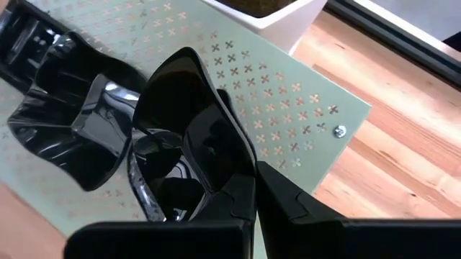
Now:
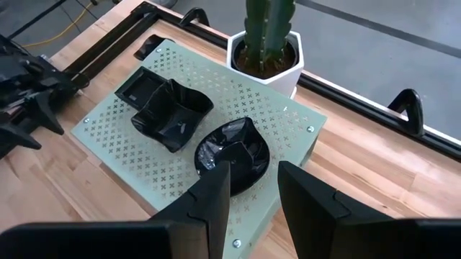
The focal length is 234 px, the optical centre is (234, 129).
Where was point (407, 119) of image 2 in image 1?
out of view
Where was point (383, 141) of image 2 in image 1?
[432, 103]
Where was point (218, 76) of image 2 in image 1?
[173, 13]
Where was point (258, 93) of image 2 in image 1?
[246, 53]
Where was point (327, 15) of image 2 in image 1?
out of view
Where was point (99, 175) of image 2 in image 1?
hidden
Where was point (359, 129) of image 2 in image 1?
[399, 84]
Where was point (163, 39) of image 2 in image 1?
out of view
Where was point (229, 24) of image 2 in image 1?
out of view
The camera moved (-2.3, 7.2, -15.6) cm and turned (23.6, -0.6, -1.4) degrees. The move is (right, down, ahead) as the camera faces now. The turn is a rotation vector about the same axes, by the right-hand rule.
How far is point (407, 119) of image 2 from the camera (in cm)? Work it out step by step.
Same point in image 1: out of view, so can't triangulate
Depth ~ 43.6 cm
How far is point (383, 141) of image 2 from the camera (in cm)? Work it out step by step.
Same point in image 1: (432, 103)
Lens distortion: small
With the camera's turn undone = (432, 103) rotated by (-23.6, 0.6, 1.4) degrees = (445, 207)
Parallax in y = 207 - 141 = 66 px
Pixels from centre = 207 - 129 = 78 px
Depth = (focal length * move down - pixels from centre * move ahead) / parallax = (234 * 7.2 - 78 * (-15.6)) / 66 = (1684.8 - (-1216.8)) / 66 = 2901.6 / 66 = 44.0 cm
